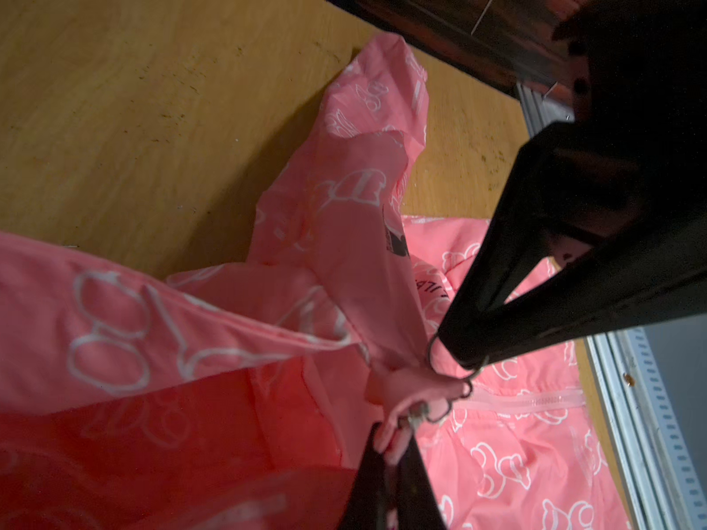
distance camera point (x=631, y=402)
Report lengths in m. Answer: Depth: 0.355m.
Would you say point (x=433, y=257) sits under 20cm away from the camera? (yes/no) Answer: no
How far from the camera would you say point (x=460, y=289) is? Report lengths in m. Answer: Estimated at 0.102m.
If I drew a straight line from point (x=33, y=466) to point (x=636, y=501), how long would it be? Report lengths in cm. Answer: ~51.8cm
